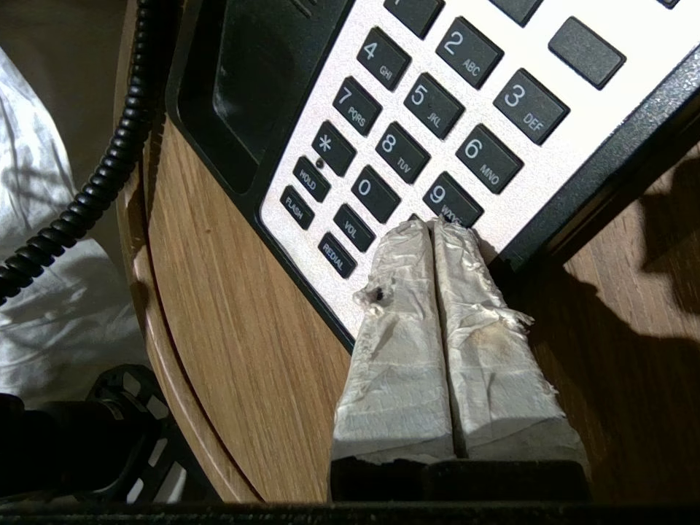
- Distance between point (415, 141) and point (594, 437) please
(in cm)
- 11.0 centimeters
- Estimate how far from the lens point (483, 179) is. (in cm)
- 11.4 centimeters
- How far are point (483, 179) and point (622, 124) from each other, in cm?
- 3.3 centimeters
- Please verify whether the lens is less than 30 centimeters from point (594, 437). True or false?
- true
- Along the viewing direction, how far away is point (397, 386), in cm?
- 7.8 centimeters
